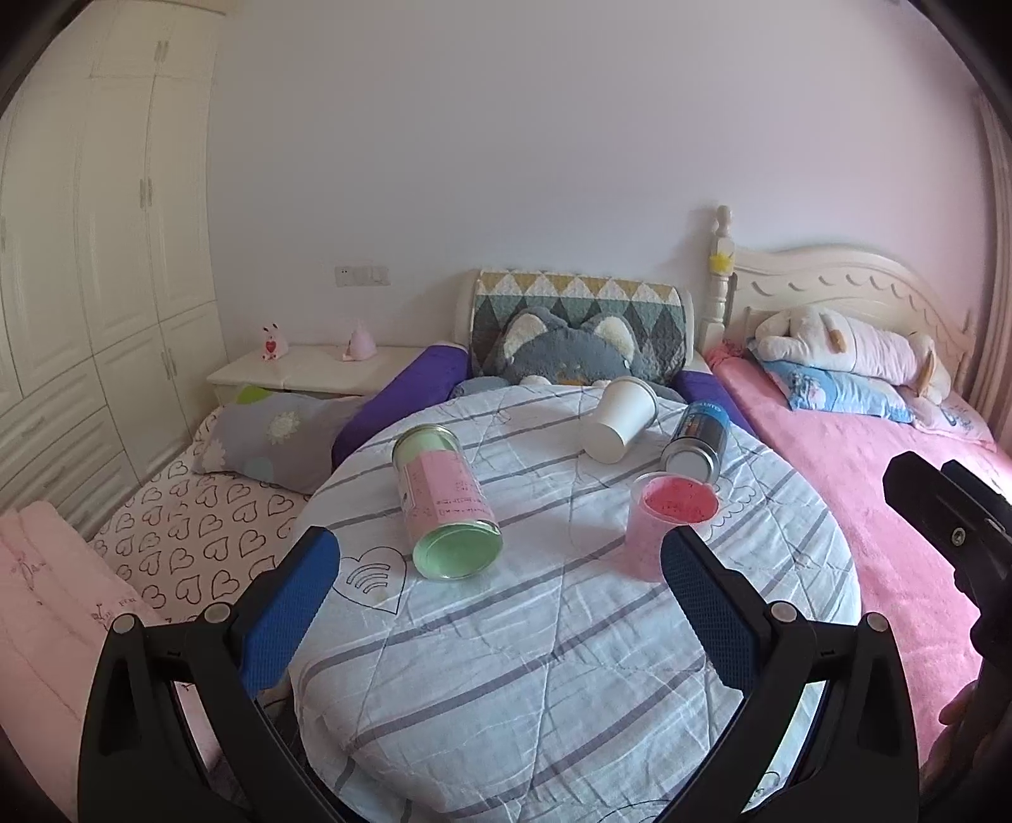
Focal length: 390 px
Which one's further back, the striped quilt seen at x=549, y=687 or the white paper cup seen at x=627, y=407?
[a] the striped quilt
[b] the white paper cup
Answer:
b
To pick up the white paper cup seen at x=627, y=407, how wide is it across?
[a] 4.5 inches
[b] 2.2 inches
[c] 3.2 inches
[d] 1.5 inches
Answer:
b
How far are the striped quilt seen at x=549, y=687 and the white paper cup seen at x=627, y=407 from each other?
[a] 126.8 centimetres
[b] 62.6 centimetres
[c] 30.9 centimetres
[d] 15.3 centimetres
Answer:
c
